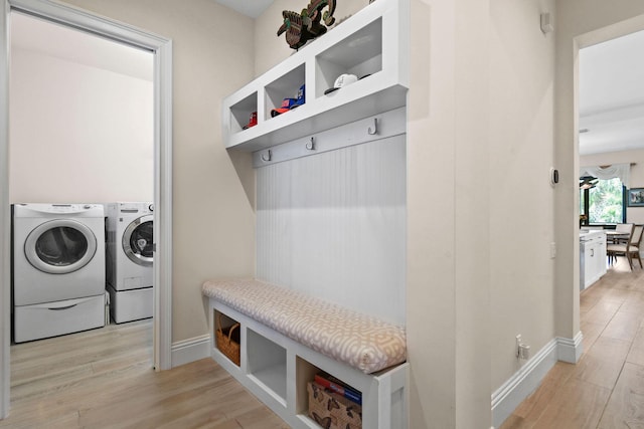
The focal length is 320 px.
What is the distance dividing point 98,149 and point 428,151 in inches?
150

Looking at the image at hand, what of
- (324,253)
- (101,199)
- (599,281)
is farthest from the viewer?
(599,281)

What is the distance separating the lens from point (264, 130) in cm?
201

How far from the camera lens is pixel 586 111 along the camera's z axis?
4.85 metres

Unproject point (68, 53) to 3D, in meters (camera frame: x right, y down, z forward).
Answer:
(-2.59, -1.65, 3.31)

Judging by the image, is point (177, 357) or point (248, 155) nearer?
point (177, 357)

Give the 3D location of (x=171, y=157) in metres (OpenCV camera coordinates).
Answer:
(-1.03, -0.39, 2.20)

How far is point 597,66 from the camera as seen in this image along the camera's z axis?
11.2 ft

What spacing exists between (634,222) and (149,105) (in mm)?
10618

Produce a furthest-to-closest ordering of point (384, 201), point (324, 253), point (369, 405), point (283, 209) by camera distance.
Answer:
point (283, 209)
point (324, 253)
point (384, 201)
point (369, 405)

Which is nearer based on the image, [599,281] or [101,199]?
[101,199]

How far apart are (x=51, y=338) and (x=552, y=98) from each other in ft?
14.4

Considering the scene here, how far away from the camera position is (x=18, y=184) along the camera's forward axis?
3.20 meters

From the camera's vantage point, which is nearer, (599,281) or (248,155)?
(248,155)

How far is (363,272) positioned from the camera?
1729 mm

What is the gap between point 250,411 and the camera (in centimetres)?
173

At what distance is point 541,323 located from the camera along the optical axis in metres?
2.09

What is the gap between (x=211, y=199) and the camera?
95.4 inches

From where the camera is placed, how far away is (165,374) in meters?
2.12

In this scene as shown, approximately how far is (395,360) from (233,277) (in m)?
1.59

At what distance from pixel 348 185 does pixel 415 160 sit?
0.58 m

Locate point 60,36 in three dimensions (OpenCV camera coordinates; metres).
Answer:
(-2.42, -1.65, 2.99)

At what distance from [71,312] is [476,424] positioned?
10.8ft
